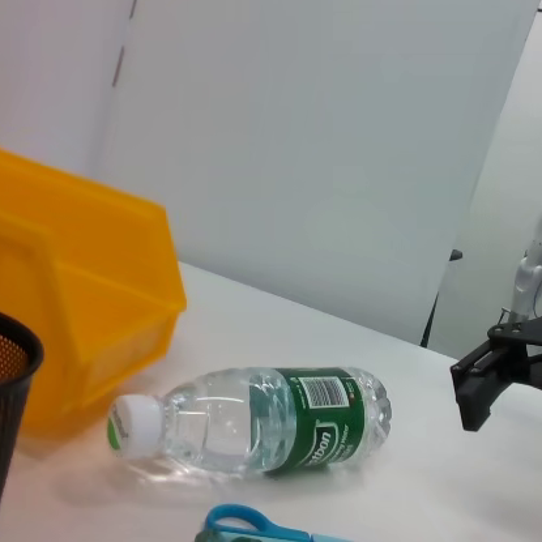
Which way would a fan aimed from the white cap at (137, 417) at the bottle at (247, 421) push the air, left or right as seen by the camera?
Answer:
Right
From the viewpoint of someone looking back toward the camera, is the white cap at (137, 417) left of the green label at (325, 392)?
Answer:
No
